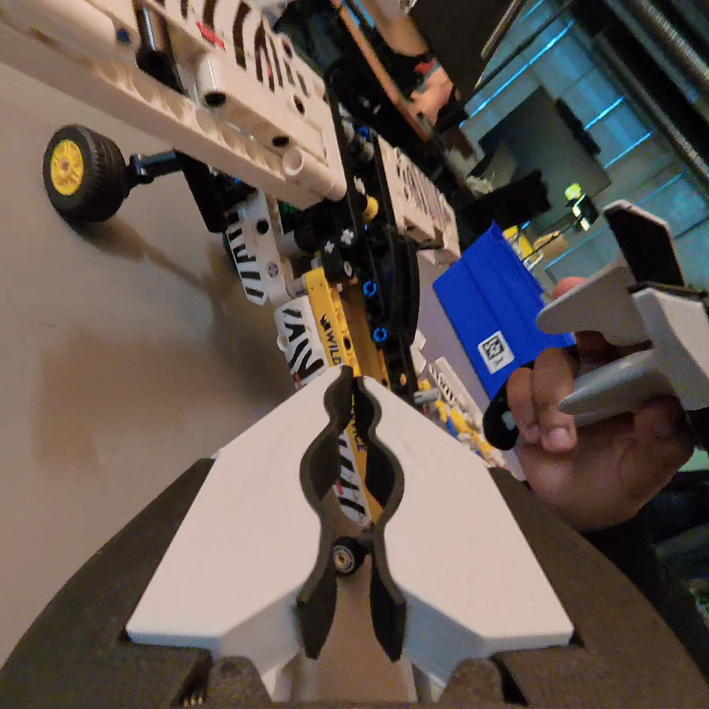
> what depth is the yellow hub at (66, 167) at
Report lengths in cm. Digits only.
17.8
> What is the distance between the camera and the surface at (418, 94) in cm? Digits only.
282.0
> How far from the yellow hub at (66, 167) is the surface at (499, 496) in cm? Digits only.
18.2
> Which lies at a shorter distance from the camera: the surface at (499, 496) or the surface at (230, 337)?
surface at (499, 496)
> What's the camera's distance to the surface at (699, 365) in cm? Digits only.
15.8
> If you stretched a string from the surface at (107, 362) straight to the surface at (72, 390), how long would it be in cm? Digits only.
1.8
> how far away is the surface at (107, 362) from the camera in this shot
Report lengths in cm. Digits only.
15.9
> The surface at (72, 390) — depth in cm? Digits only.
14.2
